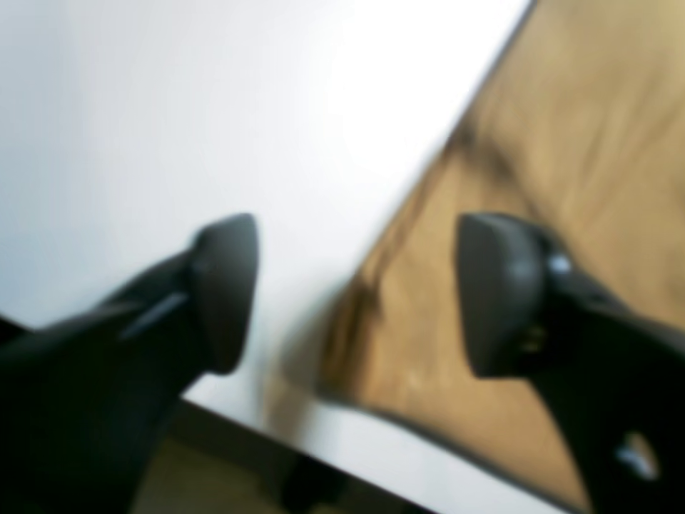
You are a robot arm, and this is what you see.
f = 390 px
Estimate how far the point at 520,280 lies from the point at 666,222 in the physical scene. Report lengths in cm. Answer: About 19.2 cm.
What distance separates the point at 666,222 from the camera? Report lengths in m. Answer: About 0.201 m.
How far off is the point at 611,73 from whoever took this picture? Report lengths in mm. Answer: About 182 mm.
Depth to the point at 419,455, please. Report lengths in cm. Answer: About 18.6 cm.
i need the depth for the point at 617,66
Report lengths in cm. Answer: About 18.2 cm.
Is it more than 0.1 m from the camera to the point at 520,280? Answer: No.
